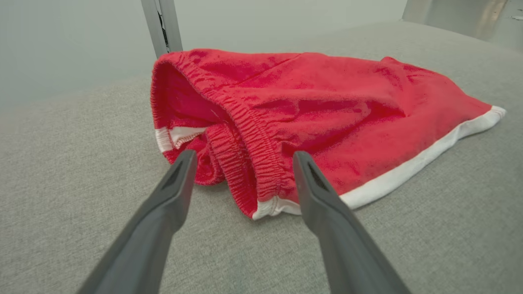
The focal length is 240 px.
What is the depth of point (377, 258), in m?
0.061
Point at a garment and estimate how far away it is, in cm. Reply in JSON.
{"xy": [249, 107], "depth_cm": 16.4}
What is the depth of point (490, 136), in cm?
24.1
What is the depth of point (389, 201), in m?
0.188
